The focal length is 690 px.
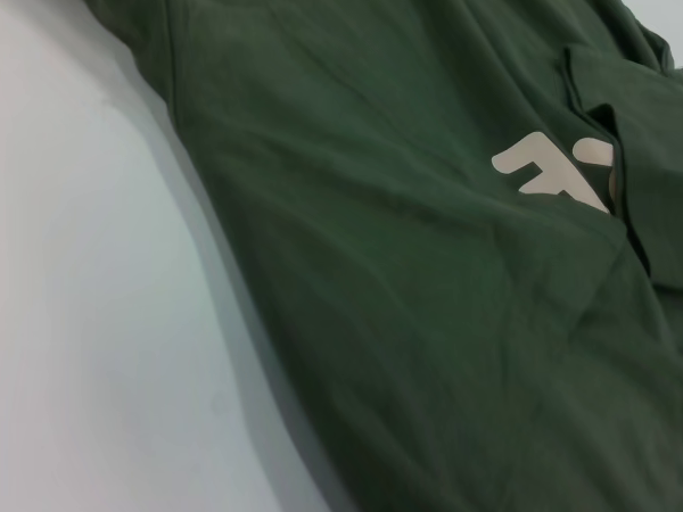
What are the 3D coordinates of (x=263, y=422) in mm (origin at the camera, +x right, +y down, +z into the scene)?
(-22, 46, 191)

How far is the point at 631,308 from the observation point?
0.295m

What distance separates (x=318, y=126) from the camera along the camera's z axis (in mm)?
271

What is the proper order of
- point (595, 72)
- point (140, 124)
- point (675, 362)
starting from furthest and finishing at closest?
point (595, 72), point (675, 362), point (140, 124)

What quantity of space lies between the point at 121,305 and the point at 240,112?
9.4cm

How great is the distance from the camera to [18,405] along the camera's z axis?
0.163 metres

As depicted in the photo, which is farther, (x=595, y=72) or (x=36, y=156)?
(x=595, y=72)

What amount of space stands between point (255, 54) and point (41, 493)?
0.606 feet

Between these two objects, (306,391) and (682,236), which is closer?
(306,391)

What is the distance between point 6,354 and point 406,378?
11.2 centimetres

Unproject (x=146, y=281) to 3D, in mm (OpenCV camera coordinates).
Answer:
(-57, 7, 200)

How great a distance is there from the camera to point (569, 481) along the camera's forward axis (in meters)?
0.224

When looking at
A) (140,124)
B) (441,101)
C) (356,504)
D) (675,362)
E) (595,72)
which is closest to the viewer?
(356,504)

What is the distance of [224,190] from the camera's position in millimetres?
231

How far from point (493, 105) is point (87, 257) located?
224mm

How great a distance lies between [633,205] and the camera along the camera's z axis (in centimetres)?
34.7

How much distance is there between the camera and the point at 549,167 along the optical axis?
0.327m

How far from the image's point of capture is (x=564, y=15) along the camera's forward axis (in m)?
0.460

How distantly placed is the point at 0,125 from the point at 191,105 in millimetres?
63

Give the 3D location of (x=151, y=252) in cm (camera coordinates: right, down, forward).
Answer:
(-5.7, -0.1, 20.7)

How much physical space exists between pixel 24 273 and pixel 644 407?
0.221 metres

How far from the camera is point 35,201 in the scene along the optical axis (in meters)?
0.199

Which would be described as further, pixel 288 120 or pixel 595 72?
pixel 595 72
